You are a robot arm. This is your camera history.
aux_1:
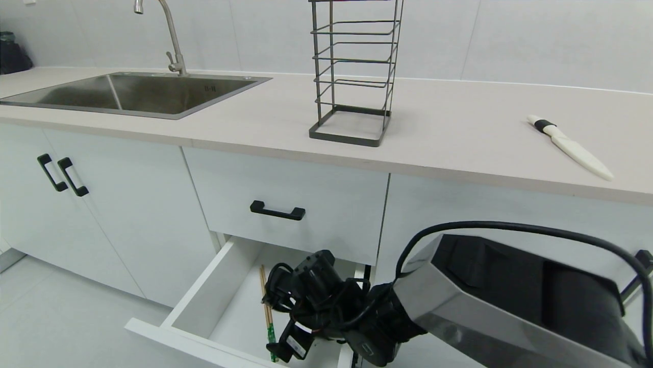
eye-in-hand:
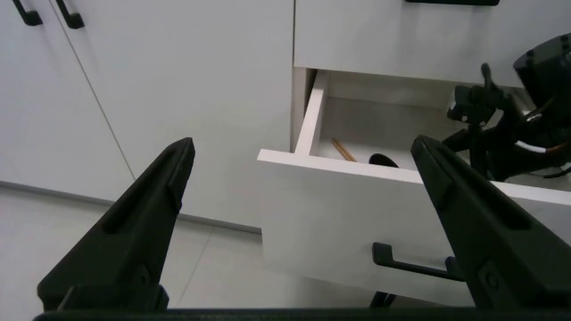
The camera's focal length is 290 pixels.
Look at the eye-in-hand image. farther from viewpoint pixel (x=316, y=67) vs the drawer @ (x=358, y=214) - Pixel (x=316, y=67)
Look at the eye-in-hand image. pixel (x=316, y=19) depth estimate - 38.9 centimetres
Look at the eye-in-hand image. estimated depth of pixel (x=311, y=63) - 42.8 centimetres
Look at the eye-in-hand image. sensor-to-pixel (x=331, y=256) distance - 35.5 centimetres
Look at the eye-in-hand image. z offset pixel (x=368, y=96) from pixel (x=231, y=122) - 14.9 centimetres
